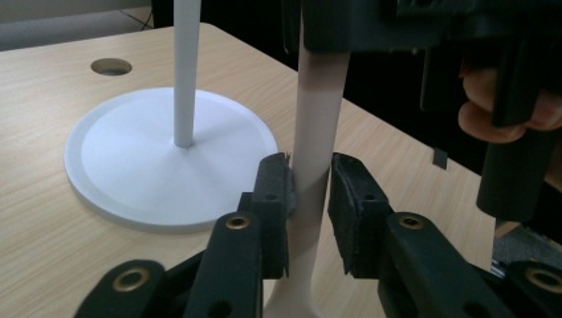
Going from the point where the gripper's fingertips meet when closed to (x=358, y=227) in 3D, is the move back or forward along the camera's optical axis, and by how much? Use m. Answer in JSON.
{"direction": "back", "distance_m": 0.040}

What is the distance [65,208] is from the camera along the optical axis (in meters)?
0.23

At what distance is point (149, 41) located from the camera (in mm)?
460

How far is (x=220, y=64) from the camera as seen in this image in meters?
0.46

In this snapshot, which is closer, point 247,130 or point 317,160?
point 317,160

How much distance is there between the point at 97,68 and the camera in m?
0.38

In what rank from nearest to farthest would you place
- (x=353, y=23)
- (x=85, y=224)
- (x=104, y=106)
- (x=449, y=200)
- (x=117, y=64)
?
(x=353, y=23) < (x=85, y=224) < (x=104, y=106) < (x=449, y=200) < (x=117, y=64)

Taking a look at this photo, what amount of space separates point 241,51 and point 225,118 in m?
0.22

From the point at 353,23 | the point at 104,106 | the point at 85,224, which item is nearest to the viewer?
the point at 353,23

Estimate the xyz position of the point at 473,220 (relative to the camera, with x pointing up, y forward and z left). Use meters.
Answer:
(-0.072, 0.336, -0.227)

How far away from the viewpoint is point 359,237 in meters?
0.07

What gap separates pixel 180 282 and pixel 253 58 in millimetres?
483

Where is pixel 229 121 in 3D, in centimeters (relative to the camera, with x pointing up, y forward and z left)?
(4.6, 34.7, 6.2)

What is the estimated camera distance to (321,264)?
25.3 cm

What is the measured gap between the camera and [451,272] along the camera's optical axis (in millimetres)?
54

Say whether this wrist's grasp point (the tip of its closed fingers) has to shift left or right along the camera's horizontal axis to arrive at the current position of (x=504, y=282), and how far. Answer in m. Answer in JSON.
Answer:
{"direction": "right", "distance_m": 0.035}

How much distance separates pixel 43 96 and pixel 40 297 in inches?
9.24

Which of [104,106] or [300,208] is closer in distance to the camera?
[300,208]

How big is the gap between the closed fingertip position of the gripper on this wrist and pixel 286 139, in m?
0.25

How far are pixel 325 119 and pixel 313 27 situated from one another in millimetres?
26

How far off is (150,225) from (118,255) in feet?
0.10

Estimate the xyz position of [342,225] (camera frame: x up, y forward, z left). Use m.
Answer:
(-0.019, 0.083, -0.018)

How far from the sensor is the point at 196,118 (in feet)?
1.10

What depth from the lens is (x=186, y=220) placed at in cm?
23.9

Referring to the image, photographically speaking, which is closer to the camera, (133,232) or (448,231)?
(133,232)

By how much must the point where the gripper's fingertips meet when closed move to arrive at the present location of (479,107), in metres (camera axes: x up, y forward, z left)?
(0.032, 0.022, -0.084)

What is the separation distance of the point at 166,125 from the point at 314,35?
273mm
